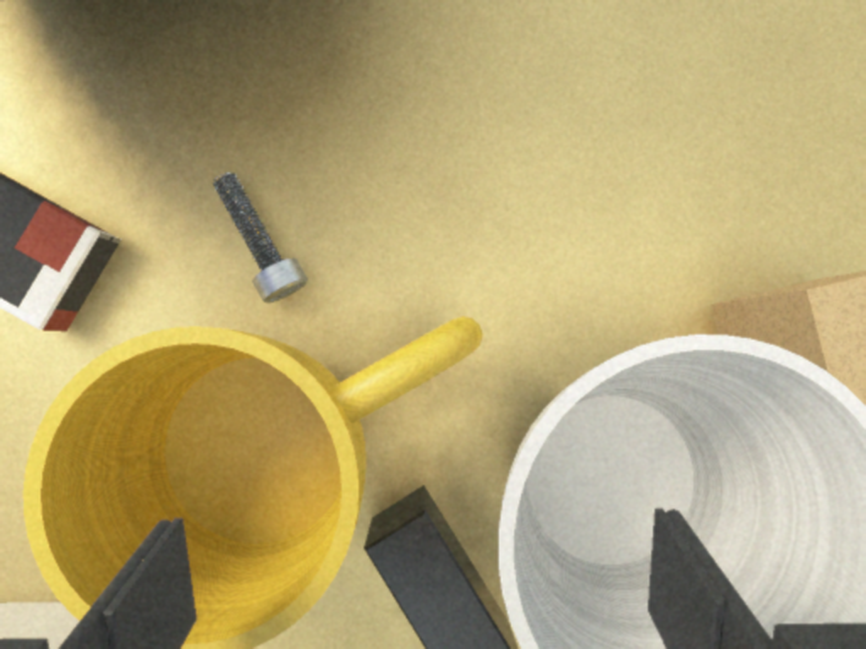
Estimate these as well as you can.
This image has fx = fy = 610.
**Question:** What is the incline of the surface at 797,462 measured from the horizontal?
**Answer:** 77°.

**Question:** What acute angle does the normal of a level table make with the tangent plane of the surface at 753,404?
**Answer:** 13°.

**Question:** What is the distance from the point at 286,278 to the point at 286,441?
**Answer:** 51 mm.

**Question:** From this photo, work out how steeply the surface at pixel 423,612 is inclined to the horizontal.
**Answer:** 0°.

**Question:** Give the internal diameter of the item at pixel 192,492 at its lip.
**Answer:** 65 mm.

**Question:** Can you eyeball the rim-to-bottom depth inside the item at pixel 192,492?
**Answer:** 55 mm.

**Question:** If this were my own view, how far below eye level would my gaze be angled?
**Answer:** 87°.

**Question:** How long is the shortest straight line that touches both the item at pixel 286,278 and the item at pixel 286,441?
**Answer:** 12 mm.

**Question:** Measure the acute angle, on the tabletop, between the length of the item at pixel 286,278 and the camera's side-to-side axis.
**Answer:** 61°.

